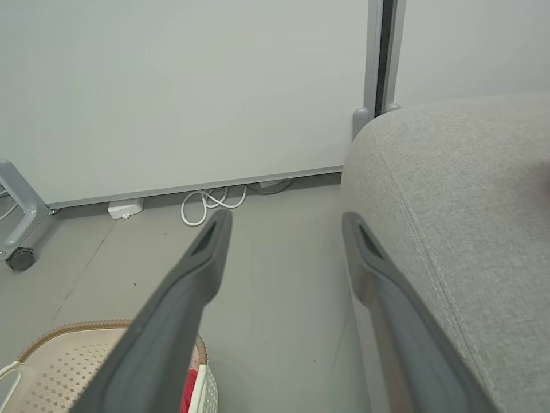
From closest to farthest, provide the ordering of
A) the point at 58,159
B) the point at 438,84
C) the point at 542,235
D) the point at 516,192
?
the point at 542,235 → the point at 516,192 → the point at 438,84 → the point at 58,159

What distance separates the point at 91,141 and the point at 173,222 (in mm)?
291

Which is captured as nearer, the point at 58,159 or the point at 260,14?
the point at 260,14

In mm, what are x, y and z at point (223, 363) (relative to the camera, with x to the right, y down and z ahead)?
(-93, 281, 502)

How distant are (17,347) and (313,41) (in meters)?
0.894

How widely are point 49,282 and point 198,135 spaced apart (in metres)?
0.529

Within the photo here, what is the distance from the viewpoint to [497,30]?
548 millimetres

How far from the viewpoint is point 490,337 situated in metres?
0.160

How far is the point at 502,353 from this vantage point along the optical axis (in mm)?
151

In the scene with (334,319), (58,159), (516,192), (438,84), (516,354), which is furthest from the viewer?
(58,159)

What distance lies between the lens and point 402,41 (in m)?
0.573

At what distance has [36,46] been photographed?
0.573 metres

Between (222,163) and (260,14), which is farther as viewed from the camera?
(222,163)

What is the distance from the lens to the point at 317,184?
85.7 cm

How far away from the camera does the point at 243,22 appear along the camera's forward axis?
55.2 cm

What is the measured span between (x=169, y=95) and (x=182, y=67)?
7.3cm

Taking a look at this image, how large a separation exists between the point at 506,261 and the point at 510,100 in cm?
30.0

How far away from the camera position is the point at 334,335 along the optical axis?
51.0 cm

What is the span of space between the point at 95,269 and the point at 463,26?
102.2cm

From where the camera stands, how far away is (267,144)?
732 millimetres

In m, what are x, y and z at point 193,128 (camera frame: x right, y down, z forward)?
(-0.201, -0.193, 0.700)

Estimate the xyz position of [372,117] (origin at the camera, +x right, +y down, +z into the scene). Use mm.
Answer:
(244, -225, 689)

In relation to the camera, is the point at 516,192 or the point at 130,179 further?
the point at 130,179
